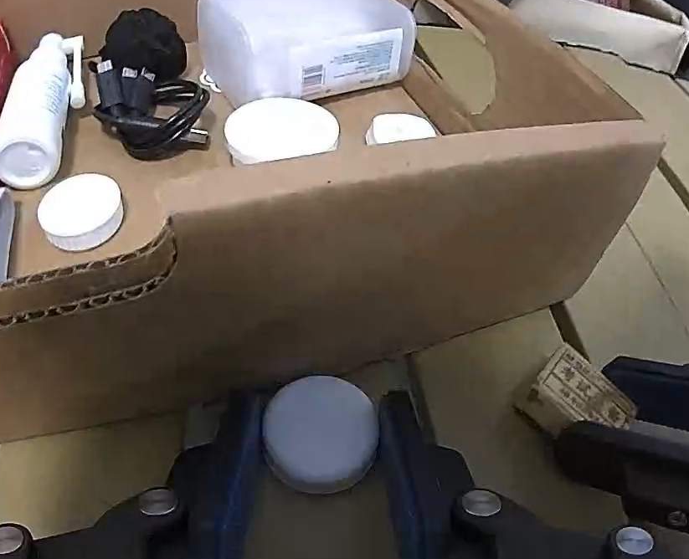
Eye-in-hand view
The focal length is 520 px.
[request] Verify: the point at column 438, row 144 has smaller depth from the camera than the point at column 72, row 120.
A) Yes B) No
[reply] A
[request] Range to the point at column 280, row 124?
A) 177 mm B) 95 mm
[reply] A
[request] Looking at this photo, is the point at column 411, row 510 farther from the camera than the point at column 23, row 520?
A) Yes B) No
[reply] B
[request] Work out how far the point at column 215, row 467 is from the camera's viewpoint.
A) 254 mm B) 179 mm C) 88 mm D) 126 mm
[reply] C
[request] What's the straight distance from the point at column 72, row 120 over to the point at column 23, row 520?
A) 276 mm B) 163 mm
[reply] B
[request] Please compute the straight-line distance between the point at column 411, row 510 and the point at column 438, row 144.
A) 126 mm B) 249 mm C) 64 mm
[reply] C
[request] Give me the range from the camera to the point at column 566, row 546.
A) 464 mm B) 70 mm C) 131 mm D) 247 mm
[reply] B
